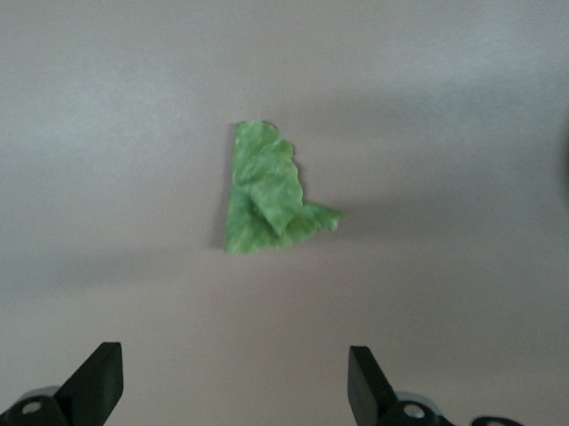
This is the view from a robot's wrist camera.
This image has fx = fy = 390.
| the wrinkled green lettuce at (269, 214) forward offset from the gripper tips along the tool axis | 16.5 cm. |
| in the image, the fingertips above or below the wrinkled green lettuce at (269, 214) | Below. |
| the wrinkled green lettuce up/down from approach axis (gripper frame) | Up by 5.1 cm. |
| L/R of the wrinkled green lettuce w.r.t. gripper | Right. |
